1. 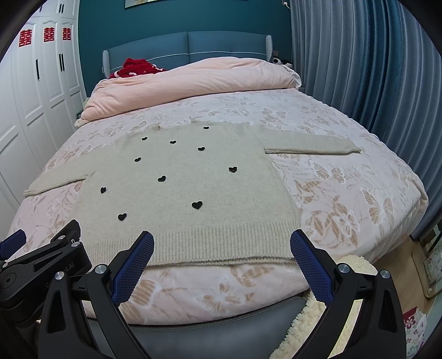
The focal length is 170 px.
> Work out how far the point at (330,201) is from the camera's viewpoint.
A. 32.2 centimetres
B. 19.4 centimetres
A
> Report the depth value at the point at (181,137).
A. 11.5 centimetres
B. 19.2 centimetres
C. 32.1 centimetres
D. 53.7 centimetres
D
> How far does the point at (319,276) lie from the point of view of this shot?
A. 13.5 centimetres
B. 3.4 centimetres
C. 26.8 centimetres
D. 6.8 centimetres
D
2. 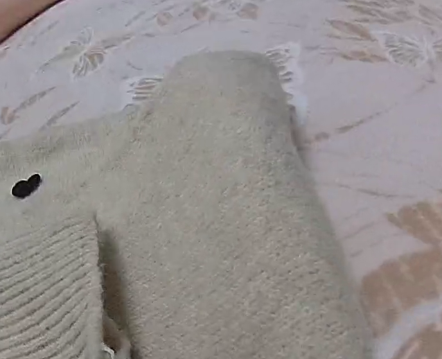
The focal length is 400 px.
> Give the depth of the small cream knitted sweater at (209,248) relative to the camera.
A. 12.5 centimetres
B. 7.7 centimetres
A
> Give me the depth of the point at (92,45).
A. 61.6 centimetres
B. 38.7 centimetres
B
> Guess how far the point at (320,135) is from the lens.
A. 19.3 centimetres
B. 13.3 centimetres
A
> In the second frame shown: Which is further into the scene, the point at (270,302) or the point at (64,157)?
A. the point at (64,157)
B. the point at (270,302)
A
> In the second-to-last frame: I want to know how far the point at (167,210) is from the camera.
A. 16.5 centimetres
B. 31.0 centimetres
B
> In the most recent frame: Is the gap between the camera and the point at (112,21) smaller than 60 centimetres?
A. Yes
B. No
A
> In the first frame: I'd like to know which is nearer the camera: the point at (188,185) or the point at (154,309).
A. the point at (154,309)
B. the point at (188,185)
A
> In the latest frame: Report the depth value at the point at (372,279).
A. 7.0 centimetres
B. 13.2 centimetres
B
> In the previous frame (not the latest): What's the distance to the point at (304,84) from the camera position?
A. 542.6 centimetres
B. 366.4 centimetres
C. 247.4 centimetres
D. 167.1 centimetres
D
